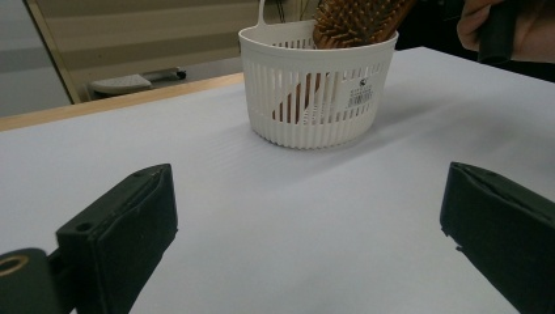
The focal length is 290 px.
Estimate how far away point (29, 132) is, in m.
0.314
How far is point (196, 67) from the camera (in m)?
2.048
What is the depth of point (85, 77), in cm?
120.6
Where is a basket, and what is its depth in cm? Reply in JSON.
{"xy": [314, 111], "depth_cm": 26.1}
